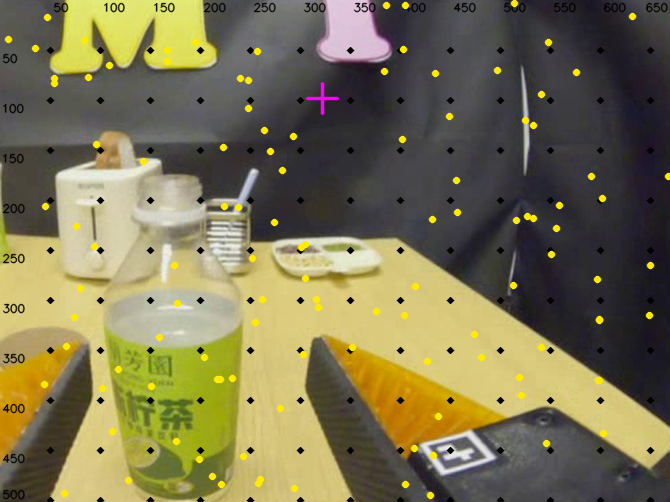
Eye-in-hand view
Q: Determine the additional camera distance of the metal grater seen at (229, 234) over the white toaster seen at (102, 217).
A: Roughly 10.3 centimetres.
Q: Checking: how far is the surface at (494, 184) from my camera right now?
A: Roughly 90.1 centimetres.
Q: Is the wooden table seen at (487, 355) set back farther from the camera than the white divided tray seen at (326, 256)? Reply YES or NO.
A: NO.
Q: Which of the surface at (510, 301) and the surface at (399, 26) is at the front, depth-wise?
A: The surface at (399, 26).
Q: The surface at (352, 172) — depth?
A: Roughly 84.8 centimetres.
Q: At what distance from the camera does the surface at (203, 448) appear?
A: Roughly 17.8 centimetres.
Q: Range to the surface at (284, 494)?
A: Roughly 22.7 centimetres.
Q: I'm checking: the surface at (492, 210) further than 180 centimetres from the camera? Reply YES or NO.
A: NO.
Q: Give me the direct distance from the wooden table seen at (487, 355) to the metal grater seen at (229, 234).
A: Roughly 39.1 centimetres.
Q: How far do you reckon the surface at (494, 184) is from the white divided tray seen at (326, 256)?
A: Roughly 48.0 centimetres.
